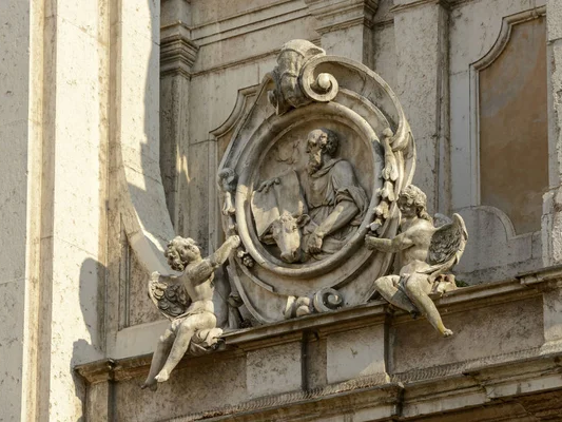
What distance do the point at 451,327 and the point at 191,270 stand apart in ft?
7.26

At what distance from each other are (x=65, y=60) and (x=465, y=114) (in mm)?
3211

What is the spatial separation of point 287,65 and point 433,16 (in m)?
1.38

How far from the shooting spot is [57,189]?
67.3 feet

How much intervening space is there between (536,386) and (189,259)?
328 centimetres

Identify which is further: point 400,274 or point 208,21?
point 208,21

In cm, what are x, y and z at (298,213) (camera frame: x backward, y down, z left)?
(-1981, 2, -13)

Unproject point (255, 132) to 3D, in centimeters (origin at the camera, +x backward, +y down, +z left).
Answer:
(-2017, -59, 19)

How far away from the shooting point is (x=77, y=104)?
68.7ft

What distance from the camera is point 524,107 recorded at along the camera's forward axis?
19.7 m

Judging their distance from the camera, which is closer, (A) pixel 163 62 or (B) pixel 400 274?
(B) pixel 400 274

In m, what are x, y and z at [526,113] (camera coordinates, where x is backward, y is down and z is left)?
(-19.70, -0.72, -1.81)

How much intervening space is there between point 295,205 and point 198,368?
141 centimetres

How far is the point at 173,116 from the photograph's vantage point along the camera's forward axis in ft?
72.3

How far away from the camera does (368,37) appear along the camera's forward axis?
21029 millimetres

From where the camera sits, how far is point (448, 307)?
18.6m

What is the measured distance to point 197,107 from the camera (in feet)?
72.5

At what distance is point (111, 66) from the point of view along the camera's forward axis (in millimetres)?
21334

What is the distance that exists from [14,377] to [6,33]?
280 cm

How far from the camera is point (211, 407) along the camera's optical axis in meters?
19.6
